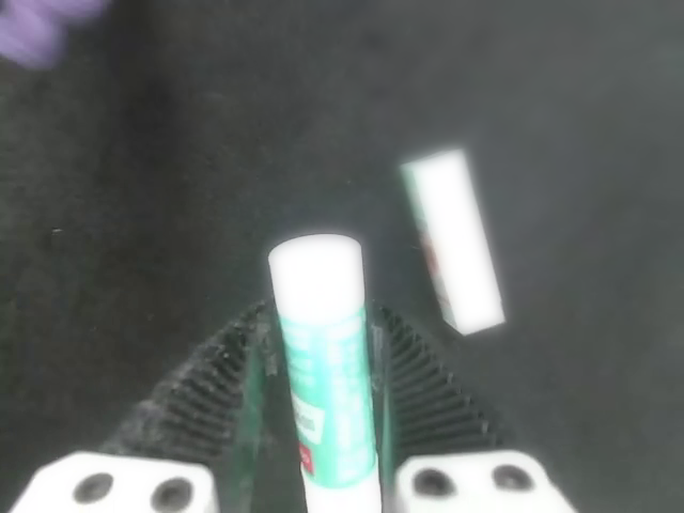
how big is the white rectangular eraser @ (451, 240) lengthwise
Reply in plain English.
Best guess, 71 mm.
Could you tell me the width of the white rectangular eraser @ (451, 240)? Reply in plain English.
24 mm, roughly.
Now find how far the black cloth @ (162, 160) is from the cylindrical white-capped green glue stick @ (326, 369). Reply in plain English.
That's roughly 97 mm.
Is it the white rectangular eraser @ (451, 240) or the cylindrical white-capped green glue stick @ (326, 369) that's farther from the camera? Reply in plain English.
That would be the white rectangular eraser.
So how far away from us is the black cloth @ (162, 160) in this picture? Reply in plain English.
The black cloth @ (162, 160) sits about 170 mm away.
